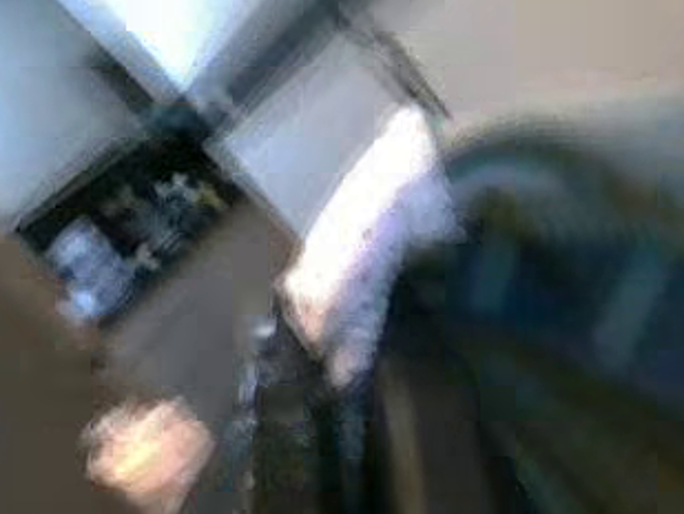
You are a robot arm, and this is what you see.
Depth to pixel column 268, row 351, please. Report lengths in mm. about 87 millimeters
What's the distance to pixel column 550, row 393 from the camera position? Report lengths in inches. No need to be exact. about 4 inches
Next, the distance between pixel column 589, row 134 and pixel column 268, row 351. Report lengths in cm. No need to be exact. about 4 centimeters
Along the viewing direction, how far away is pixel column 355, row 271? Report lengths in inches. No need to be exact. about 3 inches
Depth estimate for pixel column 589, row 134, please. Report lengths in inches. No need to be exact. about 4 inches
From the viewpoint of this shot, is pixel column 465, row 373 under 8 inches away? yep
